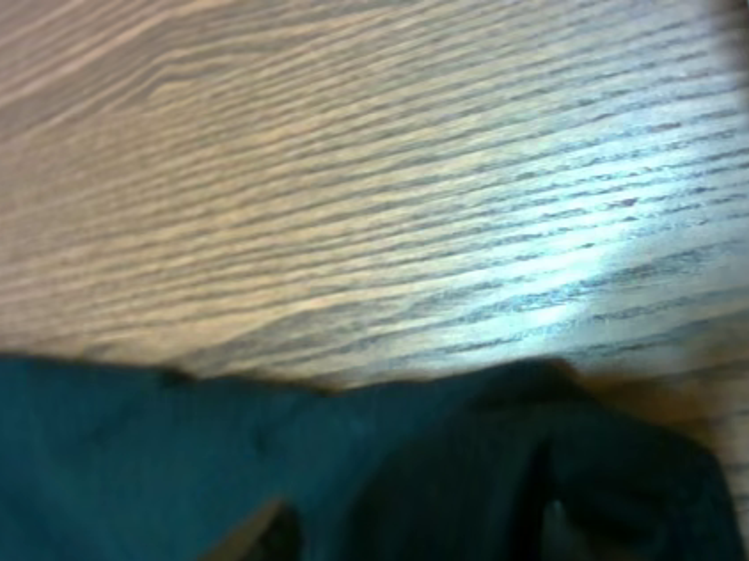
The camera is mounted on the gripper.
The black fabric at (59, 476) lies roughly 178 millimeters from the fingertips.
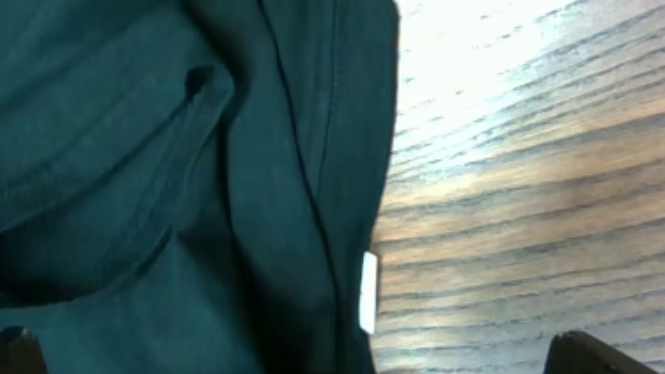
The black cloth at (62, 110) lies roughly 144 millimeters from the fingertips.
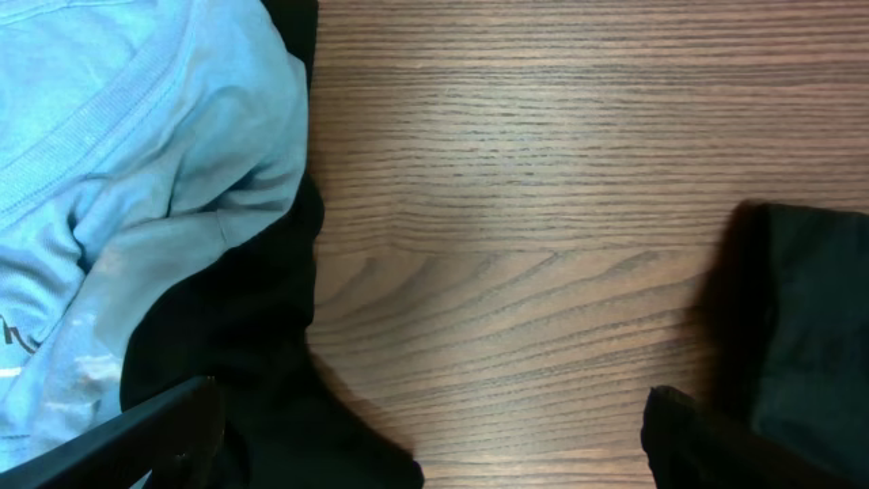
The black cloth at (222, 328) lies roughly 141 millimeters from the fingertips.
